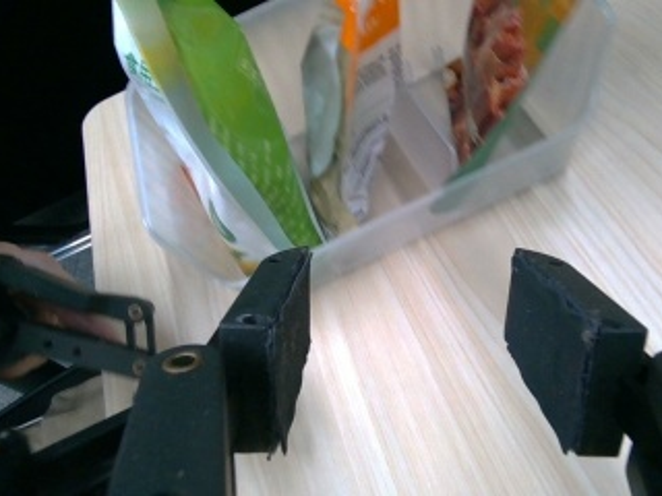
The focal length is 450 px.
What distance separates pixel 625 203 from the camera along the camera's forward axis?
245 mm

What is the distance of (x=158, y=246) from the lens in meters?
0.332

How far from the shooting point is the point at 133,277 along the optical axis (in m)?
0.325

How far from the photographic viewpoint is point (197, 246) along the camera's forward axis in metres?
0.244

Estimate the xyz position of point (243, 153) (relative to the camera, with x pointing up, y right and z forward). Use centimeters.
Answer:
(4.1, -3.8, 19.9)

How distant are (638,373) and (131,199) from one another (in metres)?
0.363

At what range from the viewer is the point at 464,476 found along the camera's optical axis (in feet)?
0.683

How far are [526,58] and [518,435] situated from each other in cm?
17.3

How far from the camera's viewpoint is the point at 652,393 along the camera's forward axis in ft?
0.204

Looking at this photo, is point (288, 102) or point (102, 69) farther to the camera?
point (102, 69)

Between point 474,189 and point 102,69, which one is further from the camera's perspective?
point 102,69

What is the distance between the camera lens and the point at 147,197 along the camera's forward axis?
0.226 m

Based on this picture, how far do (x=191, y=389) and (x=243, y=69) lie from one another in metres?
0.163

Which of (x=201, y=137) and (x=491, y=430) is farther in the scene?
(x=491, y=430)

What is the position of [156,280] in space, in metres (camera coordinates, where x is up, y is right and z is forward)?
(-0.022, -0.119, 0.319)

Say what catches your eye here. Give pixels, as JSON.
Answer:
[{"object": "clear plastic bin", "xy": [507, 172]}]

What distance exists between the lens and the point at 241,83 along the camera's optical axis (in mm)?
194

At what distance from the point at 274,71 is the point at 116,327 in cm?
18.6
